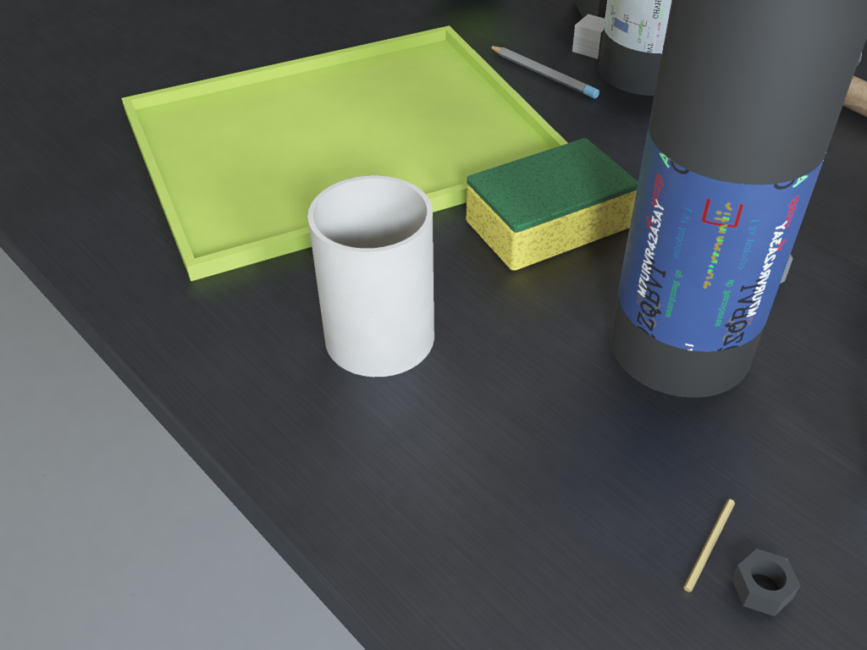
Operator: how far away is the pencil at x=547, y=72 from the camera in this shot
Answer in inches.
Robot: 31.4 in
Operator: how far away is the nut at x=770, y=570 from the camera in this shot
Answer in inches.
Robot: 17.5 in
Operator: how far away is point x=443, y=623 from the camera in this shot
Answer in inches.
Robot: 17.0 in
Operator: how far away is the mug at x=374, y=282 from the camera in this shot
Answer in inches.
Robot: 19.4 in
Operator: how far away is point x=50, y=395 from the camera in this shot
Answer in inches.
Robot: 69.6 in
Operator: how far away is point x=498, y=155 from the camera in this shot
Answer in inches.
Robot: 28.0 in
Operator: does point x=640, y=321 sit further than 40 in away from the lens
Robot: no
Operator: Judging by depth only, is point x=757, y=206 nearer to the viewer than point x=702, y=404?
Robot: yes
